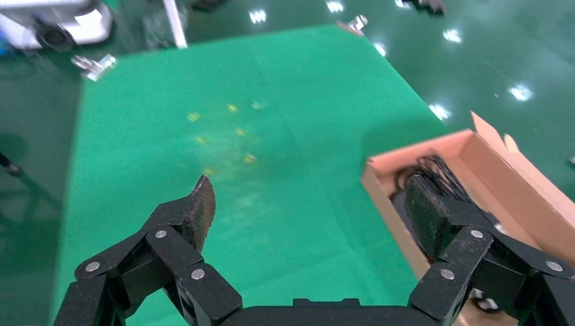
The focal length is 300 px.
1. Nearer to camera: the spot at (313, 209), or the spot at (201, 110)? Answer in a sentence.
It's the spot at (313, 209).
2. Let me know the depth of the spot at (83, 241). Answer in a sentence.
Its depth is about 353 millimetres.
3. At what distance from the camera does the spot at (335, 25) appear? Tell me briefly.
727 millimetres from the camera.
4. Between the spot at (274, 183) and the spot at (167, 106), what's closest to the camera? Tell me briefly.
The spot at (274, 183).
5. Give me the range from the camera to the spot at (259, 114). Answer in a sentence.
I'd estimate 508 millimetres.
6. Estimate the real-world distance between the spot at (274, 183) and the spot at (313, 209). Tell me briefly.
About 67 millimetres, straight-line.
